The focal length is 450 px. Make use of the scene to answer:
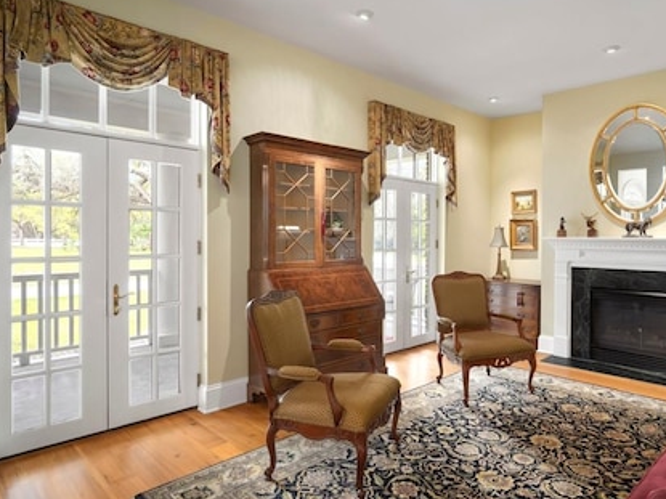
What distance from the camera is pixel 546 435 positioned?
295 centimetres

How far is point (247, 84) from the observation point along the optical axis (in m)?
3.89

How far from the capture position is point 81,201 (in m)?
3.29

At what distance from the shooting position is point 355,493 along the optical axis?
2.44 m

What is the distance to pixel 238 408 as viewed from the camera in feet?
12.5

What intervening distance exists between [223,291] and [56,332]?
1097 millimetres

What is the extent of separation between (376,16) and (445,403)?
314 cm

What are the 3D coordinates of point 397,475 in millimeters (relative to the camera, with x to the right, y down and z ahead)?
(384, 1296, 2586)

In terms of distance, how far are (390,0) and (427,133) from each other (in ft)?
7.11

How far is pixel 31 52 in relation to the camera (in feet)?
9.63

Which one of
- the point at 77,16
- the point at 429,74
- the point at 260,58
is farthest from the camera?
the point at 429,74

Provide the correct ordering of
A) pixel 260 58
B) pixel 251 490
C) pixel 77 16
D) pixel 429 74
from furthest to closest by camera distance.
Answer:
pixel 429 74, pixel 260 58, pixel 77 16, pixel 251 490

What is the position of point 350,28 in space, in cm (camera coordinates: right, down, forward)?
(17, -183, 370)

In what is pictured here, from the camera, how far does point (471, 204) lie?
5946mm

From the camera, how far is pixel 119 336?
11.4 feet

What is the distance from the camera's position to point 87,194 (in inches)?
130

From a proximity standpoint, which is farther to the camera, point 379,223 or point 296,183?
point 379,223

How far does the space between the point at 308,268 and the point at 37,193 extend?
1910mm

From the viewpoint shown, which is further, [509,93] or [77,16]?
[509,93]

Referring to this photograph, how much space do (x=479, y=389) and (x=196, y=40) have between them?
3703 millimetres

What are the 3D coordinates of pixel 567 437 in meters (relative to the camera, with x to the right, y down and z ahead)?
(1.61, 1.29, 2.91)

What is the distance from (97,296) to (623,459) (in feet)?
11.8
